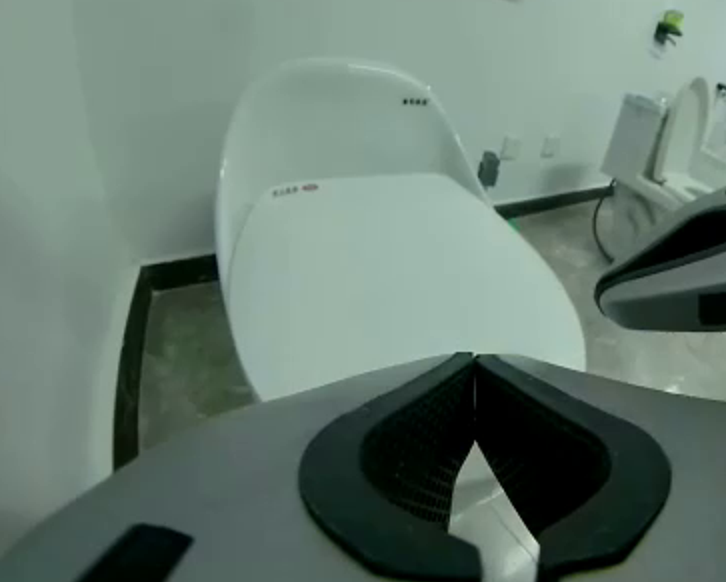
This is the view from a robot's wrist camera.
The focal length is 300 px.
| the lid at (393, 289) z distance from camera | 13 in |
| point (683, 307) range from camera | 3 in |
| depth to point (419, 323) | 12 in |
| point (663, 211) camera range | 28 in |
| less depth (point (597, 415) vs point (329, 99)) | Point (597, 415) |
| depth gap point (721, 151) vs point (307, 39) | 20 in |
